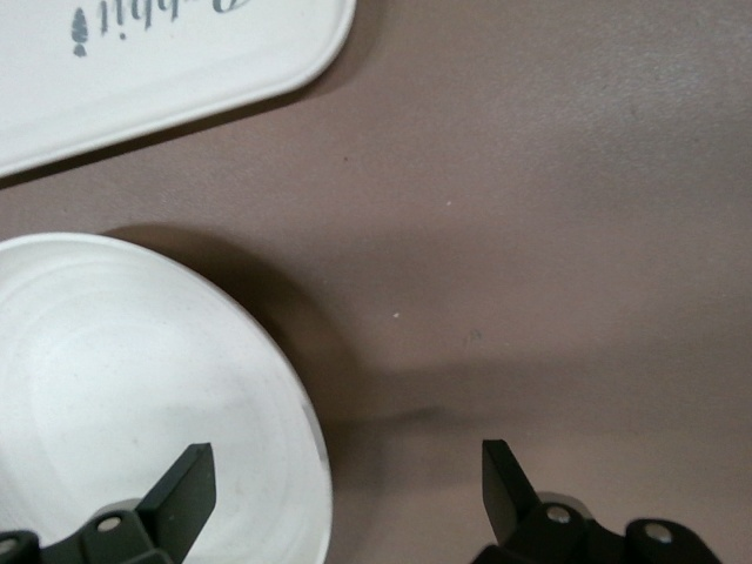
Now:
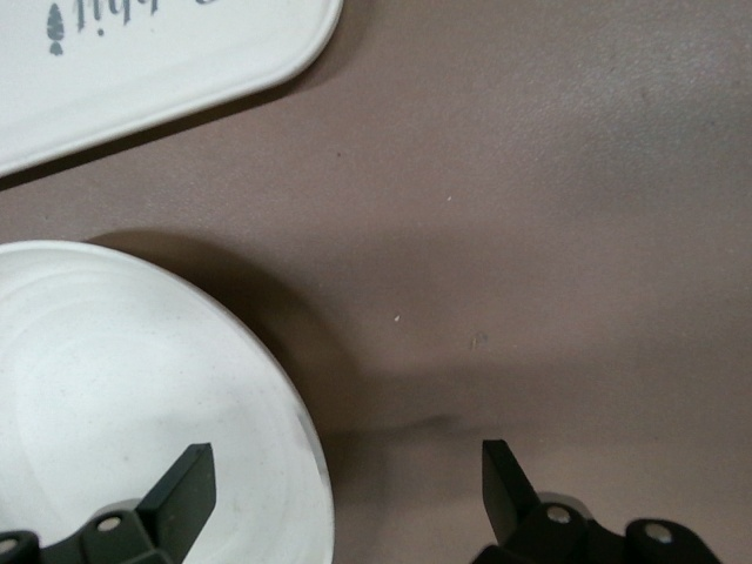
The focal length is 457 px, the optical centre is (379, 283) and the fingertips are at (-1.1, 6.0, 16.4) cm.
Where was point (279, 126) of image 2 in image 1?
[289, 130]
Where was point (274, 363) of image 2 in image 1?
[280, 354]
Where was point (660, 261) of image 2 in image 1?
[645, 267]
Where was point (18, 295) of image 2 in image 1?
[36, 283]
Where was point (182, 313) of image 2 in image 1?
[192, 304]
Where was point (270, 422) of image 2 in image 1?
[274, 410]
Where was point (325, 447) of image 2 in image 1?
[325, 434]
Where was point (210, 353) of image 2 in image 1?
[219, 342]
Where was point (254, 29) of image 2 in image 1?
[268, 39]
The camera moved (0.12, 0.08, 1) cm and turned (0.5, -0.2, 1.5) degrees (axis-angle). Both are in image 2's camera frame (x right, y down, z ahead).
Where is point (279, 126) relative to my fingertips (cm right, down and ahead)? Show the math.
In image 1: (289, 130)
Lens distortion: small
With the camera's turn undone = (289, 130) rotated by (-0.5, 0.2, -1.5) degrees = (287, 137)
Disparity in y = 137 - 126 = 11 px
Pixels from centre = 137 - 283 = -146 px
Depth = (focal length * move down - pixels from centre * move ahead) / disparity = (457 * 0.08 - (-146) * 1) / 11 = (36.56 - (-146)) / 11 = 182.56 / 11 = 16.6 cm
Right of the camera = (x - centre x) * depth / focal length = (279 - 379) * 16.6 / 457 = -3.6 cm
Down from the camera = (y - centre y) * depth / focal length = (126 - 283) * 16.6 / 457 = -5.7 cm
Offset = (right, down, depth) - fingertips = (-3.6, -5.7, 16.6) - (-1.1, 6.0, 16.4) = (-2.5, -11.7, 0.2) cm
Between the fingers? no
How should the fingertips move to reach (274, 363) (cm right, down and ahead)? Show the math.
In image 1: (280, 354)
Lens distortion: small
With the camera's turn undone = (280, 354) rotated by (-0.5, 0.2, -1.5) degrees = (283, 361)
Disparity in x = 283 - 274 = 9 px, too small to triangulate
Depth by eye ≈ 15.3 cm
Right of the camera = (x - centre x) * depth / focal length = (274 - 379) * 15.3 / 457 = -3.5 cm
Down from the camera = (y - centre y) * depth / focal length = (363 - 283) * 15.3 / 457 = 2.7 cm
Offset = (right, down, depth) - fingertips = (-3.5, 2.7, 15.3) - (-1.1, 6.0, 16.4) = (-2.4, -3.3, -1.1) cm
Between the fingers? no
